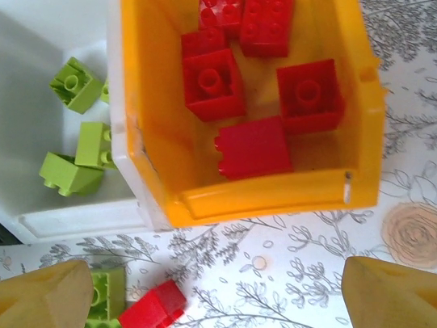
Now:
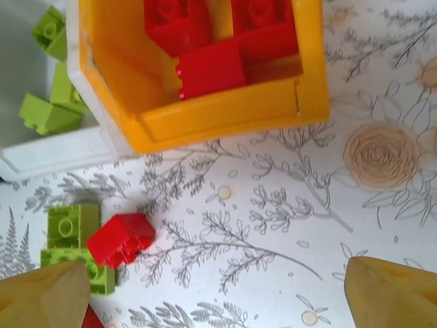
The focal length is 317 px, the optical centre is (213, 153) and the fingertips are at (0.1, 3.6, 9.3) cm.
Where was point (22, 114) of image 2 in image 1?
[42, 173]
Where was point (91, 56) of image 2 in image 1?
[141, 143]
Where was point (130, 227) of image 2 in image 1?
[164, 303]
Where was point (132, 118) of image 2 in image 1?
[174, 198]
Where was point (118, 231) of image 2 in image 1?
[153, 309]
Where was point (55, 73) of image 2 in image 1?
[80, 133]
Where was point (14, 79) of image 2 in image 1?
[33, 135]
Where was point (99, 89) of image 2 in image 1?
[146, 174]
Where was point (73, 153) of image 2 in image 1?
[103, 222]
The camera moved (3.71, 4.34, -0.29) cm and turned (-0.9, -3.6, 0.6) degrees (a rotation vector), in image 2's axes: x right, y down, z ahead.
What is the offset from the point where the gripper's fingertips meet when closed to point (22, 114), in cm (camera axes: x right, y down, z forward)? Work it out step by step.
Match in image 1: (42, 173)
Lens distortion: small
Corrected for the turn = (42, 173) rotated by (0.9, 3.6, -0.6) degrees = (67, 169)
Shift in y = 169 - 114 = 55 px
Pixels from centre = 169 - 153 = 16 px
Depth = (focal length × move down - pixels from centre × move ahead) / shift = (317 × 4.34 - 16 × (-0.29)) / 55 = (1375.78 - (-4.64)) / 55 = 1380.42 / 55 = 25.1 cm
Right of the camera ≈ -15.3 cm
Down from the camera ≈ -3.1 cm
Offset = (right, down, depth) - fingertips = (-15.3, -3.1, 25.1) - (0.1, 3.6, 9.3) = (-15.4, -6.7, 15.8) cm
Between the fingers? no
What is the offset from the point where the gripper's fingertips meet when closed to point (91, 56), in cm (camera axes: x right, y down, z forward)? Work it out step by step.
Match in image 1: (141, 143)
Lens distortion: small
Corrected for the turn = (141, 143) rotated by (0.9, 3.6, -0.6) degrees = (162, 139)
Shift in y = 139 - 56 = 83 px
Pixels from centre = 139 - 153 = -14 px
Depth = (focal length × move down - pixels from centre × move ahead) / shift = (317 × 4.34 - (-14) × (-0.29)) / 83 = (1375.78 - 4.06) / 83 = 1371.72 / 83 = 16.5 cm
Right of the camera = (x - centre x) × depth / focal length = (91 - 213) × 16.5 / 317 = -6.4 cm
Down from the camera = (y - centre y) × depth / focal length = (56 - 153) × 16.5 / 317 = -5.0 cm
Offset = (right, down, depth) - fingertips = (-6.4, -5.0, 16.5) - (0.1, 3.6, 9.3) = (-6.5, -8.6, 7.2) cm
Between the fingers? no
